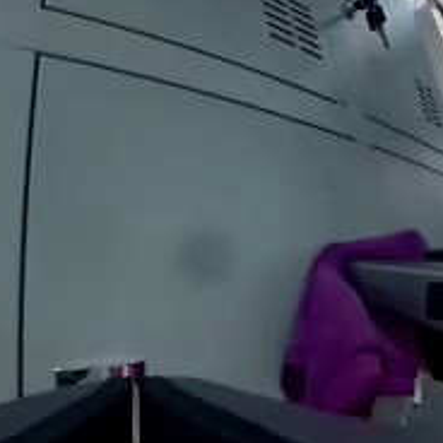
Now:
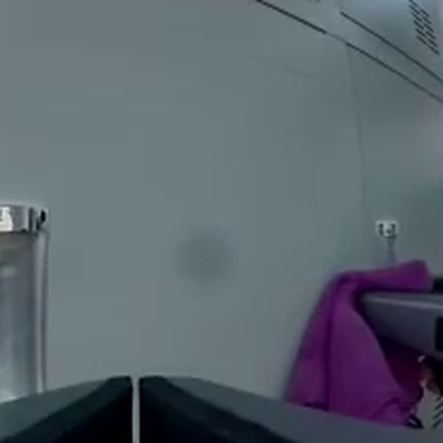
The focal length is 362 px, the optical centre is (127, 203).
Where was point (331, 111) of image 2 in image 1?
[363, 218]
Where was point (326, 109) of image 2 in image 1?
[359, 217]
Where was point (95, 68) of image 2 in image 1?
[176, 220]
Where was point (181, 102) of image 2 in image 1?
[248, 240]
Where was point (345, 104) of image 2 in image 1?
[374, 207]
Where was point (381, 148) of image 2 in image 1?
hidden
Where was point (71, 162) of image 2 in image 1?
[163, 315]
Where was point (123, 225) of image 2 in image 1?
[208, 364]
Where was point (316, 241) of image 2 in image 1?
hidden
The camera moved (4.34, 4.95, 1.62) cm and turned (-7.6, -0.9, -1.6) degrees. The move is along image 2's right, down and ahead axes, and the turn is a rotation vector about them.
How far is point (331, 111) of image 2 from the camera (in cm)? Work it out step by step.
Same point in image 1: (363, 218)
Lens distortion: too large to triangulate
Depth ≈ 24.1 cm
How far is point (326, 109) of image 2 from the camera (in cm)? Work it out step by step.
Same point in image 1: (359, 217)
Lens distortion: too large to triangulate
Depth ≈ 23.8 cm
